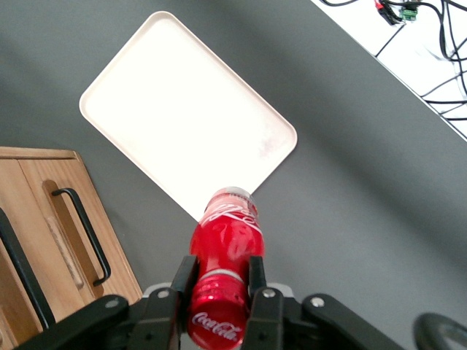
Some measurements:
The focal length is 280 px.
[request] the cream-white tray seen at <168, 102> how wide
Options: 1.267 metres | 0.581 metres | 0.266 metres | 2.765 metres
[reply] 0.266 metres
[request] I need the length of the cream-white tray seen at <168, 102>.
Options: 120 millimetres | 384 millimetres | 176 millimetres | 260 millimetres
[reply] 384 millimetres
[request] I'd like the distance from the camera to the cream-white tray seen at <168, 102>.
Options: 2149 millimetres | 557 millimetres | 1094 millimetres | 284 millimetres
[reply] 557 millimetres
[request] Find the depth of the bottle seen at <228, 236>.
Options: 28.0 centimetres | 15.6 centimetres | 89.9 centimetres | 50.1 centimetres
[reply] 15.6 centimetres
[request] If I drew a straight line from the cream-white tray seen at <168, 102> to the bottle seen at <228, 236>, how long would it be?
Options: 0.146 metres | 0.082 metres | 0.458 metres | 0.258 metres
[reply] 0.458 metres
